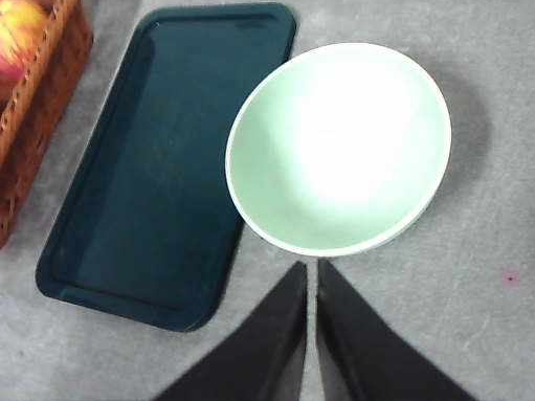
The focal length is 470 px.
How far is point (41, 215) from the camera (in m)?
0.40
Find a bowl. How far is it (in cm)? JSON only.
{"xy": [338, 148], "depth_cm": 34.1}
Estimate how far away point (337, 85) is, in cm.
33.2
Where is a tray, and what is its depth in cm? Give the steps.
Pixel: (166, 158)
Edges: (119, 316), (211, 5)
Span in the image = √((211 - 119)² + (316 - 5)²) = 324 px
Real span ≈ 26.9 cm
Depth = focal length × real span / span in the image = 470 × 26.9 / 324 = 39.0 cm
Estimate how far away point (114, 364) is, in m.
0.33
